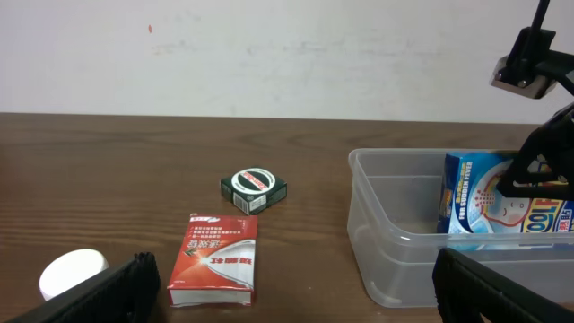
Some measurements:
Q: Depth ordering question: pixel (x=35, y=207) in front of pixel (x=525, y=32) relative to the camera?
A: Nope.
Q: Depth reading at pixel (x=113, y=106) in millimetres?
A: Approximately 589 mm.
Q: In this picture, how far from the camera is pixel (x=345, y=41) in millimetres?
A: Approximately 549 mm.
